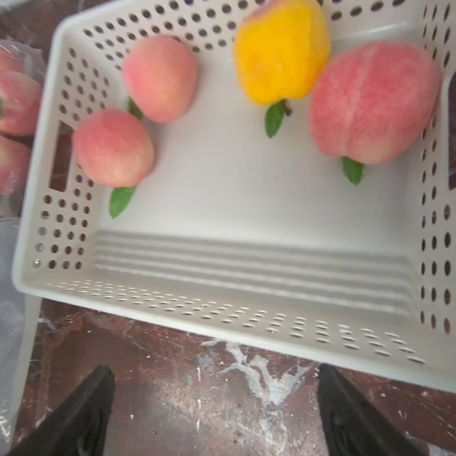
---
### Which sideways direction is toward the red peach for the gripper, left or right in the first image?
left

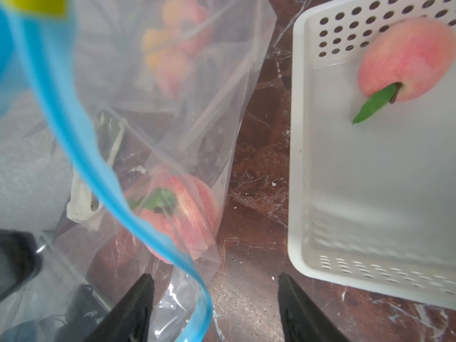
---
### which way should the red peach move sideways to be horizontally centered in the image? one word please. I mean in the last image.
left

